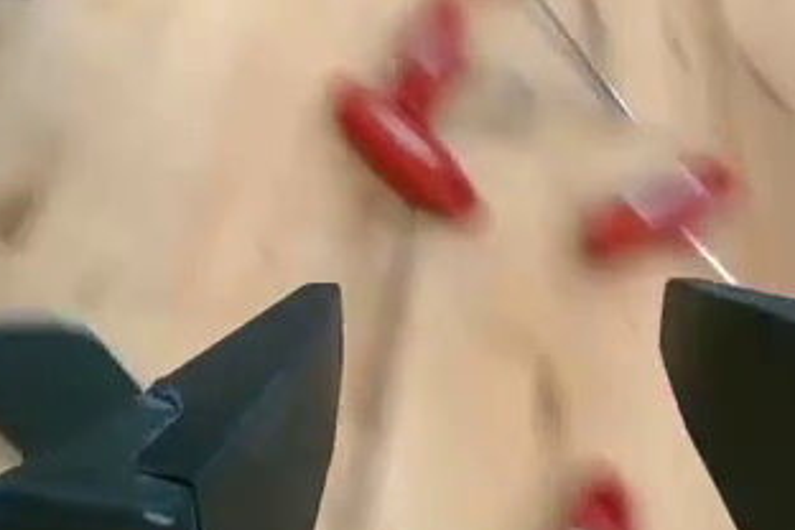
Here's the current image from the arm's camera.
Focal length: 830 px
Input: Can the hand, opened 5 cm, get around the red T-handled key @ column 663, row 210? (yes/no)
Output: Yes
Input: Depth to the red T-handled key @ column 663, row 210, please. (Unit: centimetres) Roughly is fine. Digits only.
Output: 31
